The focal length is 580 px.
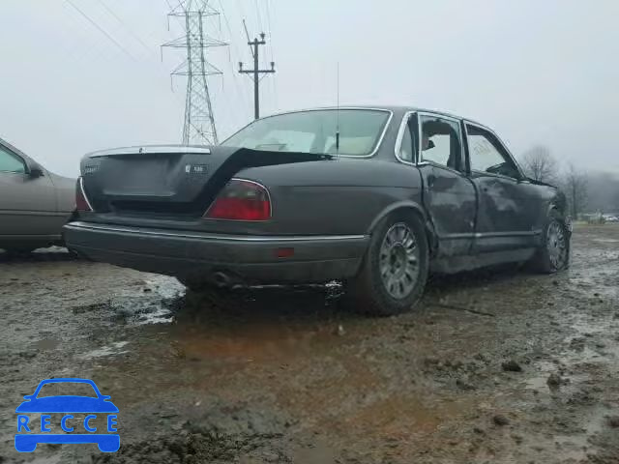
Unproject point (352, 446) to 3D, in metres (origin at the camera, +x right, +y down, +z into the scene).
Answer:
(0.16, 0.80, 2.16)

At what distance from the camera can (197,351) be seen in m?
3.21

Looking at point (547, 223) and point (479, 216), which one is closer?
point (479, 216)

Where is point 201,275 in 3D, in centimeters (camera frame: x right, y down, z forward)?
(-61, 24, 331)

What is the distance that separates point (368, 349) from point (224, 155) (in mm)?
1364

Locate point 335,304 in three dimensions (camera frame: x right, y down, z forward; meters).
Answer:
(0.19, 0.54, 4.29)

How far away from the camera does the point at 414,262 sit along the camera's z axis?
4.17 m

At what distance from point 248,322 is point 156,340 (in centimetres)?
63

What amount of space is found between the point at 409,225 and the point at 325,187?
926mm

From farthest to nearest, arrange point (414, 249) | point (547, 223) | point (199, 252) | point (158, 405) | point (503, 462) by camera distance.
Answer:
point (547, 223) > point (414, 249) > point (199, 252) > point (158, 405) > point (503, 462)

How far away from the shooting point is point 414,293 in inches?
163

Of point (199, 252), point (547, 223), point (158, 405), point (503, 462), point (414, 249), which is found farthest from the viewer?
point (547, 223)

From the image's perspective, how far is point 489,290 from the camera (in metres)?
5.23

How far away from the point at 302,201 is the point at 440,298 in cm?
190

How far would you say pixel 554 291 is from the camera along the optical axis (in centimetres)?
520

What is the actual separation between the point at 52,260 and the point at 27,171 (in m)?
1.18

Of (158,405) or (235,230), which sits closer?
(158,405)

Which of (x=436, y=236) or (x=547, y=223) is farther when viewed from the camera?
(x=547, y=223)

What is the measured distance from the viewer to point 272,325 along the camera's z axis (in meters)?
3.73

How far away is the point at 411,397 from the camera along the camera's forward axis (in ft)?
8.61

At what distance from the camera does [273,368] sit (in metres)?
2.95

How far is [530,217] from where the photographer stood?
583 centimetres

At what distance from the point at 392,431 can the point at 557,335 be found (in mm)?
1839
